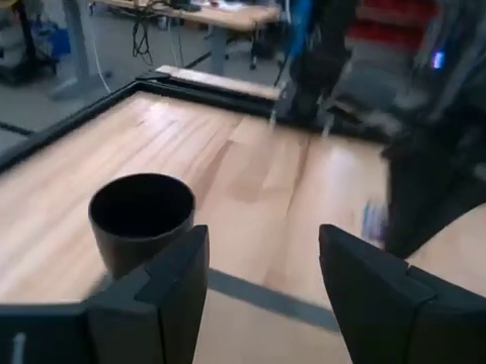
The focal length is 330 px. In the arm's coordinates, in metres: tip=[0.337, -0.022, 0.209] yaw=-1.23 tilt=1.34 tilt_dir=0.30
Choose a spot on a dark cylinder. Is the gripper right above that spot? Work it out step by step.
Dark cylinder: pixel (143, 206)
Going straight down, the gripper lands: below the image
Error right in the image ≈ -0.075 m
Error up in the image ≈ 0.143 m
Image right, in the arm's axes = (cos(yaw), sin(yaw)) = (cos(-1.23), sin(-1.23)) = (0.334, -0.942)
Image up, in the arm's axes = (-sin(yaw), cos(yaw)) = (0.942, 0.334)
Move = error right × image right + error up × image up = -0.075 × (0.334, -0.942) + 0.143 × (0.942, 0.334) = (0.110, 0.118) m
Target = tip + move = (0.337, -0.022) + (0.110, 0.118) = (0.447, 0.096) m
Length of the move = √(0.110² + 0.118²) = 0.161 m
Lined up (within 0.02 m)? 0.161 ≥ 0.02, so no
